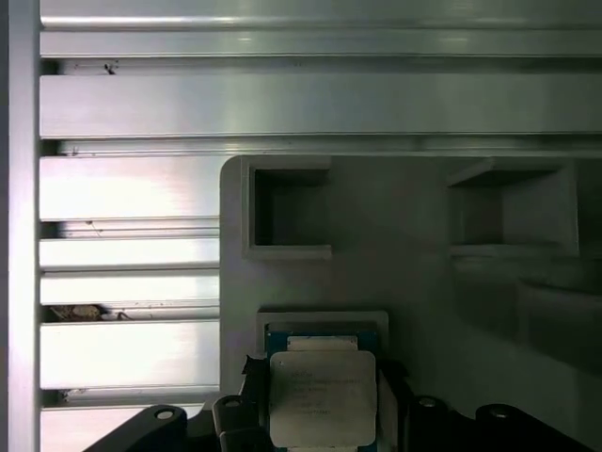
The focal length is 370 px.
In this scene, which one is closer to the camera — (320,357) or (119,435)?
(119,435)

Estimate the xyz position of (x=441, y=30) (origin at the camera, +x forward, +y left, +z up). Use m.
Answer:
(0.187, -0.072, 0.102)

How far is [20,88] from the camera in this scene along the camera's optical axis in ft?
0.587

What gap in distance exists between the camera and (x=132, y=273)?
17.9 centimetres

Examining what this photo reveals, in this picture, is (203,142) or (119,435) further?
(203,142)

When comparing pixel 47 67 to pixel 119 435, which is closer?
pixel 119 435

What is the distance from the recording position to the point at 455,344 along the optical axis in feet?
0.574

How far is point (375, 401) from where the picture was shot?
0.147 metres

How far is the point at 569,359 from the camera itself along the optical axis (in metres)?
0.150

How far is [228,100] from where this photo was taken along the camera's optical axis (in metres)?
0.182

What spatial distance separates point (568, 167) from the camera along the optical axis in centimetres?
14.0

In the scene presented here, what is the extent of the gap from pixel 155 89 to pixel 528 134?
7.34 inches

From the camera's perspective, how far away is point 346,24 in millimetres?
186

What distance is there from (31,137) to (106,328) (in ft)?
0.326

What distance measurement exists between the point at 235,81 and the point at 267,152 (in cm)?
3.8

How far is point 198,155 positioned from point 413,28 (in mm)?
126

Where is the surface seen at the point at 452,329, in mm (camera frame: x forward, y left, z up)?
(175, -72, -46)
